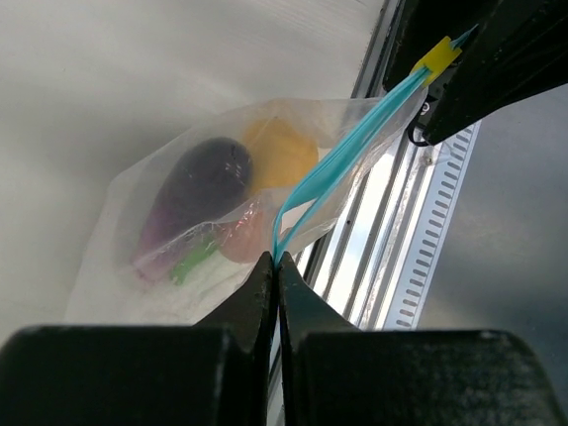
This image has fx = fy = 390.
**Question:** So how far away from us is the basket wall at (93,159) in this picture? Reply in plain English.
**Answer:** I can't tell, because I don't see any basket wall.

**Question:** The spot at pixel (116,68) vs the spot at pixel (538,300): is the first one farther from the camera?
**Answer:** Nope.

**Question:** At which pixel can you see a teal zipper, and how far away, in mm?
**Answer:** (345,151), 147 mm

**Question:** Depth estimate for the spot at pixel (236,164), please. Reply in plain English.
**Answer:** Close to 327 mm.

